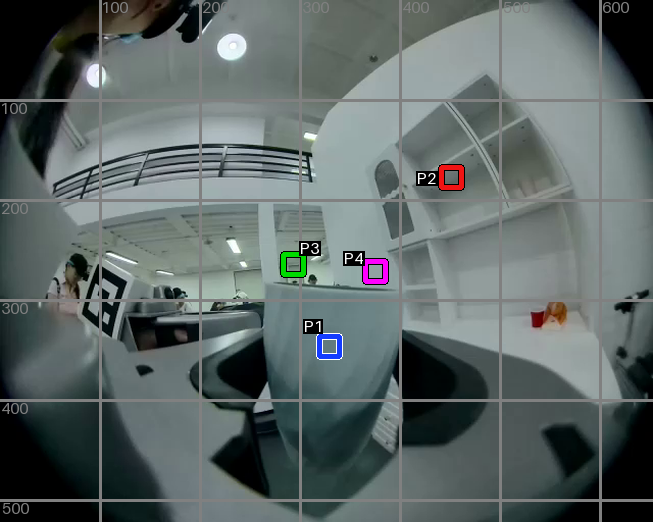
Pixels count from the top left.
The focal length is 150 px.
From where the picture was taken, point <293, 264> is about 16.8 feet away.
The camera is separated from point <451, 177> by 2.2 feet.
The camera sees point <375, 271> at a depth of 4.6 feet.
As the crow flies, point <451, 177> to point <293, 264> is 16.1 feet.
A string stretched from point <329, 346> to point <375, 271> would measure 4.7 feet.
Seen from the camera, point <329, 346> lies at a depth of 0.2 feet.
